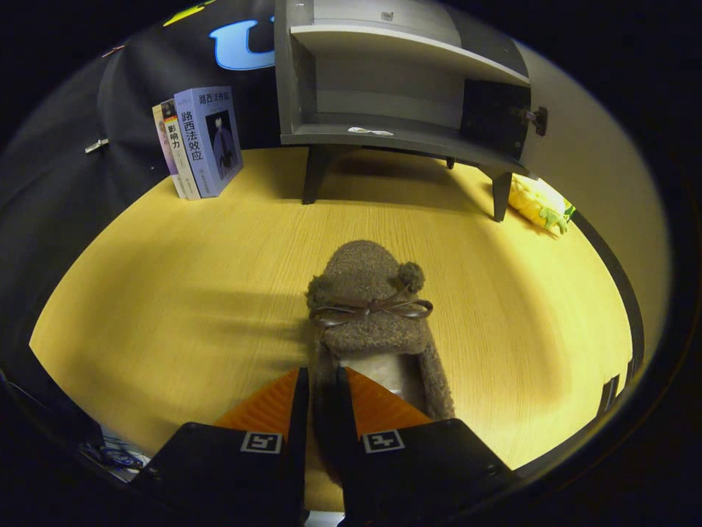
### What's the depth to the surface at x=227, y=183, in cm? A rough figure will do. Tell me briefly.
Depth: 39 cm.

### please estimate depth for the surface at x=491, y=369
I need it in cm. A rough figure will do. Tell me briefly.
Somewhere near 17 cm.

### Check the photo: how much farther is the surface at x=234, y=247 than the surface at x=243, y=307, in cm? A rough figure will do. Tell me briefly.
Estimated 6 cm.

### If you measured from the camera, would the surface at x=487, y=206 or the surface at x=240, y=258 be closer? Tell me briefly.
Going with the surface at x=240, y=258.

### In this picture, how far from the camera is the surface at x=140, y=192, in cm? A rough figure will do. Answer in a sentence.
It's roughly 57 cm from the lens.

